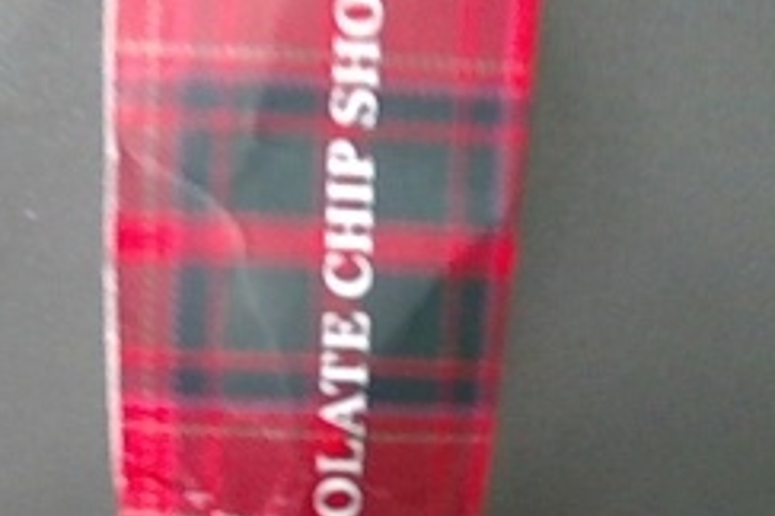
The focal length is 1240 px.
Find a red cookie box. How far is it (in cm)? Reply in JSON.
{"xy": [323, 460], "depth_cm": 12.1}
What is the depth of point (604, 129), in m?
0.205
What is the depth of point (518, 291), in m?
0.209
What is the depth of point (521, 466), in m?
0.214
